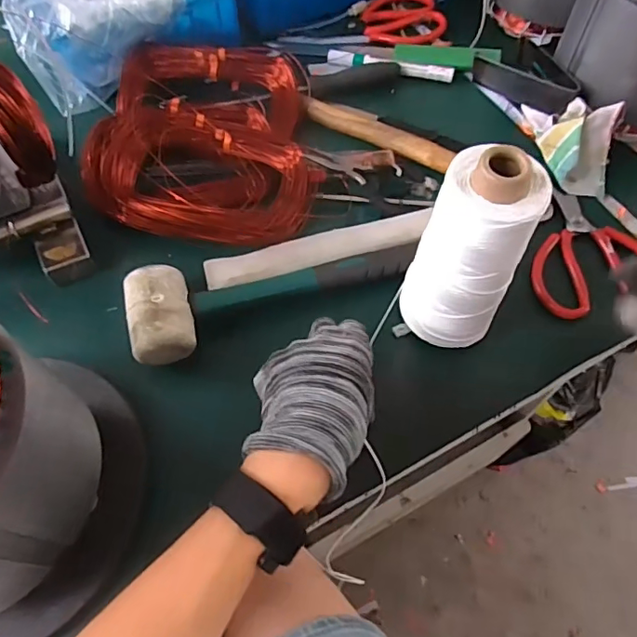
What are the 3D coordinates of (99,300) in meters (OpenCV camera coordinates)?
(-0.191, -0.016, 0.458)

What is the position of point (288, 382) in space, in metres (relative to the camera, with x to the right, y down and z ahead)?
(-0.019, 0.041, 0.331)

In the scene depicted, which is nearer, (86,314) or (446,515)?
(86,314)

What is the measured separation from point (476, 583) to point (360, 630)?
591mm

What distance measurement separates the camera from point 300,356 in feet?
1.122

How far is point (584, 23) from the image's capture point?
0.475m

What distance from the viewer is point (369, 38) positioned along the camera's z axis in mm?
600

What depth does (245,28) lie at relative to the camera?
58.6cm

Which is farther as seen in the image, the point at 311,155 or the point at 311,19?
the point at 311,19

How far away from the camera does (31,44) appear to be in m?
0.491

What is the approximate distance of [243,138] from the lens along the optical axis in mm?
495

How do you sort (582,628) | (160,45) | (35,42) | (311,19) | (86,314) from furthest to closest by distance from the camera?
1. (582,628)
2. (311,19)
3. (160,45)
4. (35,42)
5. (86,314)

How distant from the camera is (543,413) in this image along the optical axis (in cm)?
81.2

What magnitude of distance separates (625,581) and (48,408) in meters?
1.085

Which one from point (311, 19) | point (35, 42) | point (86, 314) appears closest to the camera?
point (86, 314)

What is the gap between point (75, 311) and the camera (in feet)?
1.470

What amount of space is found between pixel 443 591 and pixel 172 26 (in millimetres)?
1005

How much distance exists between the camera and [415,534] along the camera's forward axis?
1017mm

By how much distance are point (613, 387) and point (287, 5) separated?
1.030 metres

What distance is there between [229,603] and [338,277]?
0.815 ft

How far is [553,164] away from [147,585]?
1.545 feet

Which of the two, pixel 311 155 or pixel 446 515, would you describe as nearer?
pixel 311 155

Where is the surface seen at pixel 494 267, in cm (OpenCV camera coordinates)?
(11.2, -3.2, 32.8)
